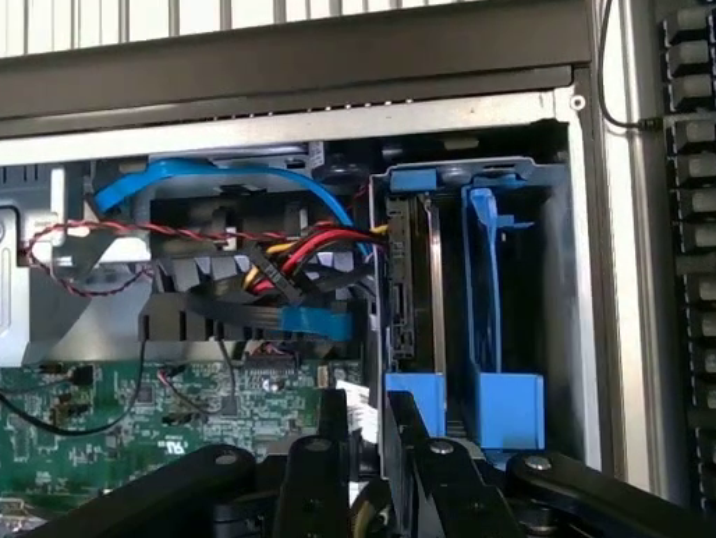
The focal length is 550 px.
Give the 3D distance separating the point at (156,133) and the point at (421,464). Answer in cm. 16cm
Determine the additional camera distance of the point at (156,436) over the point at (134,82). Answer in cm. 16cm
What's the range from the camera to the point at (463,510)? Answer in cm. 9cm
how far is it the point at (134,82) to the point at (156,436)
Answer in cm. 24cm
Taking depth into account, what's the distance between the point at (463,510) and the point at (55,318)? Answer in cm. 29cm
